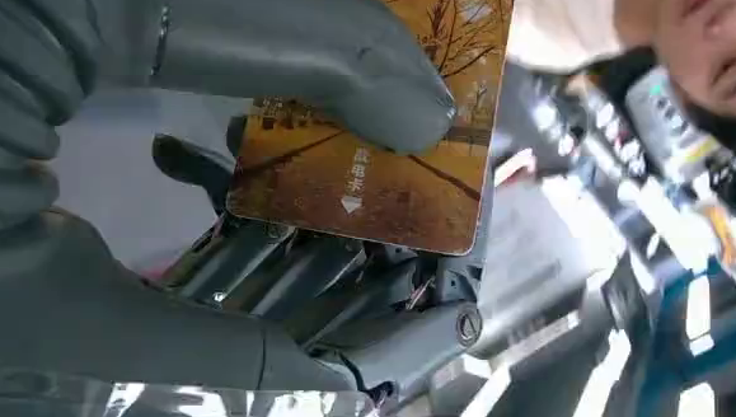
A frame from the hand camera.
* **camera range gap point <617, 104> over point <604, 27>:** 1.15 metres.
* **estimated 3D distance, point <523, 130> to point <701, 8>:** 2.84 metres.
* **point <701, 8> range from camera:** 0.56 metres.
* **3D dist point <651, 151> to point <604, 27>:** 1.25 metres.
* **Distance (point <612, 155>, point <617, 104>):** 0.19 metres.
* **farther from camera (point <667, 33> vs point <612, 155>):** Point <612, 155>.
